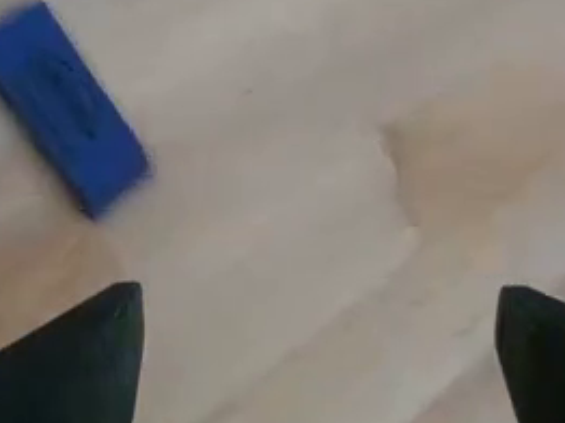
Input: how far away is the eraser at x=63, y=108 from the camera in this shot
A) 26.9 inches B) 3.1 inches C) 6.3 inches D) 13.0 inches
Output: C
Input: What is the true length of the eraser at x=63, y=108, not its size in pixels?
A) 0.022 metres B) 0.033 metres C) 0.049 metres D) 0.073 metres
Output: C
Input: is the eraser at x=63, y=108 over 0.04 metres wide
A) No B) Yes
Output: A
